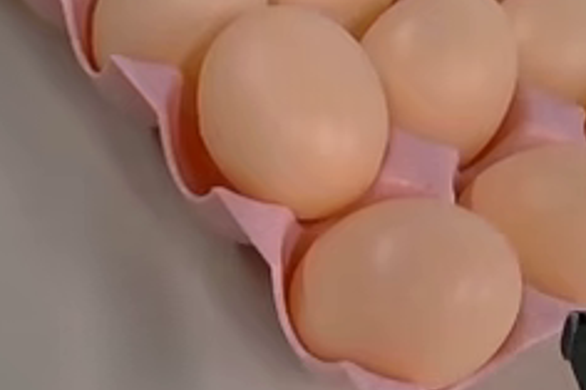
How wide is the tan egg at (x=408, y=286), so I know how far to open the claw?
around 4.3 cm
